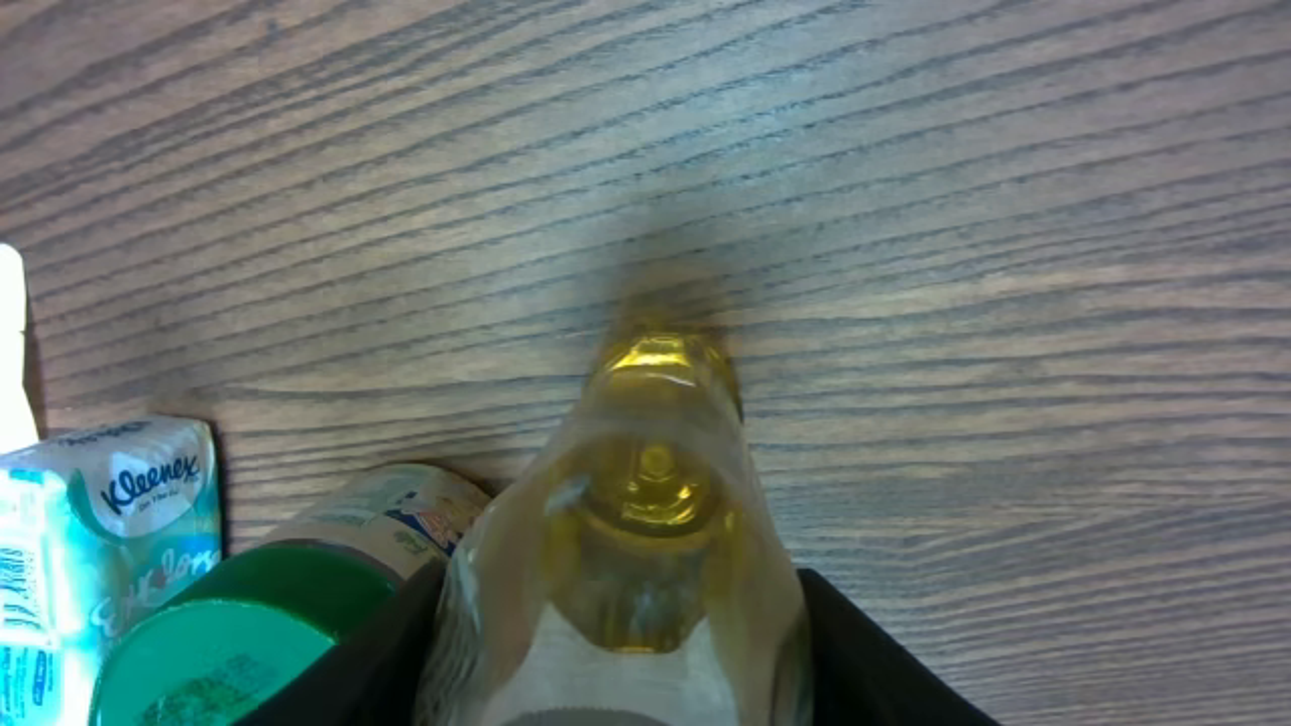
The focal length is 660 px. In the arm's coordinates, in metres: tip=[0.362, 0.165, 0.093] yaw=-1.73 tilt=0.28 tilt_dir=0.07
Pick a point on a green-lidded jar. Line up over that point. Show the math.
Green-lidded jar: pixel (222, 626)
Spot straight below the gripper: (662, 425)
Offset right in the image ≈ -0.079 m
Offset up in the image ≈ -0.020 m
Image right, in the arm's axes = (cos(yaw), sin(yaw)) = (cos(-1.73), sin(-1.73)) = (-0.159, -0.987)
Image up, in the arm's axes = (-sin(yaw), cos(yaw)) = (0.987, -0.159)
Move = offset right * image right + offset up * image up = -0.079 * (-0.159, -0.987) + (-0.020) * (0.987, -0.159) = (-0.007, 0.081) m
Goal = tip + move = (0.362, 0.165) + (-0.007, 0.081) = (0.355, 0.246) m
Length of the move = sqrt((-0.007)^2 + 0.081^2) = 0.081 m
Lined up already (within 0.02 m)? 0.081 >= 0.02, so no
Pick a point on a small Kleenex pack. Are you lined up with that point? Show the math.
Small Kleenex pack: pixel (111, 503)
Spot straight below the gripper: (662, 425)
Offset right in the image ≈ -0.141 m
Offset up in the image ≈ -0.016 m
Image right, in the arm's axes = (cos(yaw), sin(yaw)) = (cos(-1.73), sin(-1.73)) = (-0.159, -0.987)
Image up, in the arm's axes = (-sin(yaw), cos(yaw)) = (0.987, -0.159)
Move = offset right * image right + offset up * image up = -0.141 * (-0.159, -0.987) + (-0.016) * (0.987, -0.159) = (0.007, 0.142) m
Goal = tip + move = (0.362, 0.165) + (0.007, 0.142) = (0.369, 0.307) m
Length of the move = sqrt(0.007^2 + 0.142^2) = 0.142 m
Lined up (within 0.02 m)? 0.142 >= 0.02, so no
